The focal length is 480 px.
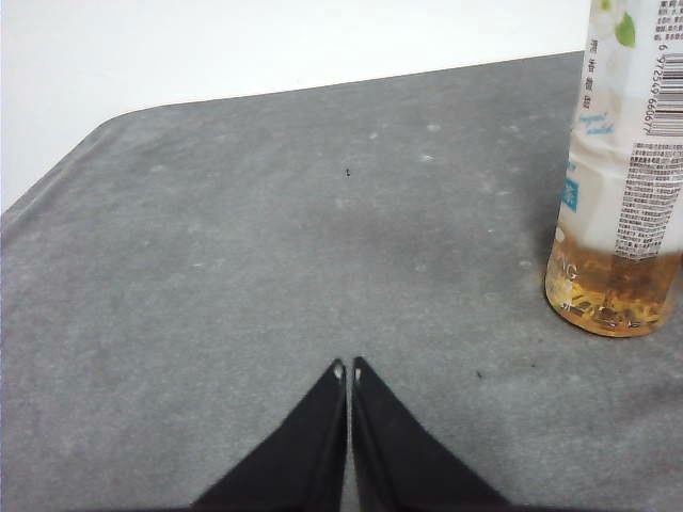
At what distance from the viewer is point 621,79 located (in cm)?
18.2

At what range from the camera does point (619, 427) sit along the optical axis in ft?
0.706

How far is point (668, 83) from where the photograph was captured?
0.562ft

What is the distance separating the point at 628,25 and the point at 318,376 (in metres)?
0.207

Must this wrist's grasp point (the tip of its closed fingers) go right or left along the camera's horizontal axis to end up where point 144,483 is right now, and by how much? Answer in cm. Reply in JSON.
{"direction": "left", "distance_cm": 9.5}

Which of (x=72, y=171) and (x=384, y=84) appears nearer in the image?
(x=72, y=171)

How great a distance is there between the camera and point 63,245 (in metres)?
0.410

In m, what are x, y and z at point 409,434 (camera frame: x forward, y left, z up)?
(0.084, -0.010, -0.031)

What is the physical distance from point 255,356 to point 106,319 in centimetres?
11.8

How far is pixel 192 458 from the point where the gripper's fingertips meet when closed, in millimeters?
147

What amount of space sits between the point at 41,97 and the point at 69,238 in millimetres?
366

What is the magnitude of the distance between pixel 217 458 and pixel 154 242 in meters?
0.220

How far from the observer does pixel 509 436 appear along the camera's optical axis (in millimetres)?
218

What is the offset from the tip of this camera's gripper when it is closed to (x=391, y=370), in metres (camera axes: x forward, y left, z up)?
(0.135, -0.021, -0.031)

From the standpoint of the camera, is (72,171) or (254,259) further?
(72,171)

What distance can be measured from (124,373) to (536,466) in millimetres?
224

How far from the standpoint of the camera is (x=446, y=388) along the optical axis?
24.3cm

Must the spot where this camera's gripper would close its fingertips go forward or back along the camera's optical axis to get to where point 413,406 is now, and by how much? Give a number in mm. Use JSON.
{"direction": "forward", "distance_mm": 115}

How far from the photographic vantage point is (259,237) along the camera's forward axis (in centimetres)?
38.1

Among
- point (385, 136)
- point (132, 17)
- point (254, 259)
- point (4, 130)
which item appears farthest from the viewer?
point (4, 130)

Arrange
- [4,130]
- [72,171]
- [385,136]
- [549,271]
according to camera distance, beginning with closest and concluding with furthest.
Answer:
[549,271], [385,136], [72,171], [4,130]

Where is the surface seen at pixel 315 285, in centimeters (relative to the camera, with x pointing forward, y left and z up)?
(32.5, 2.3, -1.9)

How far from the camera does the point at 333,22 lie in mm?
623

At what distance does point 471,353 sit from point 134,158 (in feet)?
1.497

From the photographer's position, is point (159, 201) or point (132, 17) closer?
point (159, 201)

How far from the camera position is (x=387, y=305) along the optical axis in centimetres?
29.9

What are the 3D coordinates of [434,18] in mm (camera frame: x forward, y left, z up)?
(623, -109, 305)
